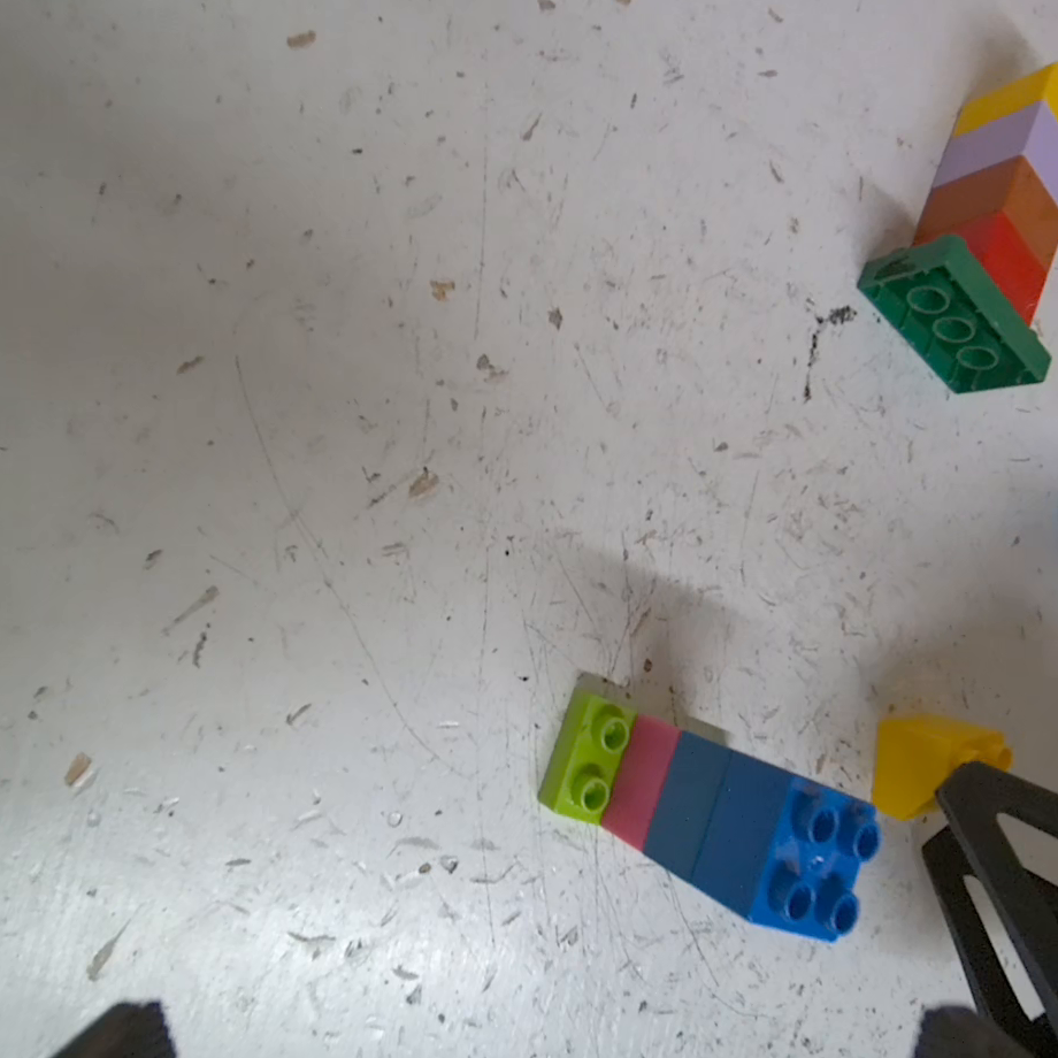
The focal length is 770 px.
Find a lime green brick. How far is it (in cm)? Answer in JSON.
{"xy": [596, 729], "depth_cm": 20.6}
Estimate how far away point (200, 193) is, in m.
0.158
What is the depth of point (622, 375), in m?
0.212
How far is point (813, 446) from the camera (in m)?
0.251
